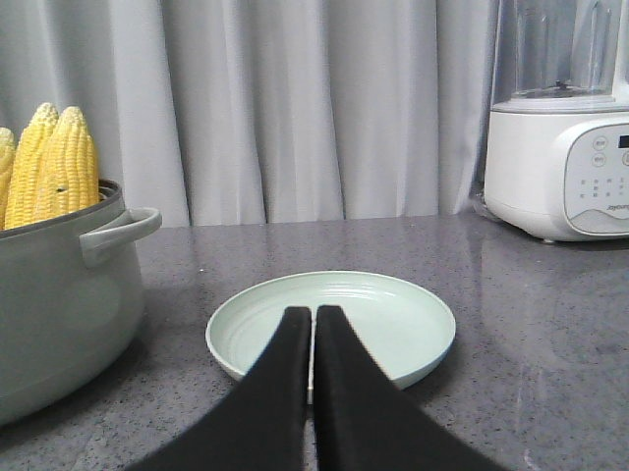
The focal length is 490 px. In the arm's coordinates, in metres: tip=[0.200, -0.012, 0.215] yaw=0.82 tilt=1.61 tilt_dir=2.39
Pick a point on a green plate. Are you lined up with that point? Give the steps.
Green plate: at (393, 318)
Where the gripper would land if it went straight down: below the image
Gap right in the image ≈ 0.064 m
Gap up in the image ≈ 0.270 m
Image right, in the arm's axes = (cos(yaw), sin(yaw)) = (cos(0.82), sin(0.82)) = (0.682, 0.731)
Image up, in the arm's axes = (-sin(yaw), cos(yaw)) = (-0.731, 0.682)
Move = gap right × image right + gap up × image up = 0.064 × (0.682, 0.731) + 0.270 × (-0.731, 0.682) = (-0.154, 0.231) m
New position = tip + move = (0.200, -0.012) + (-0.154, 0.231) = (0.046, 0.219) m
Length of the move = √((-0.154)² + 0.231²) = 0.278 m
Lined up (within 0.02 m)? 0.278 ≥ 0.02, so no
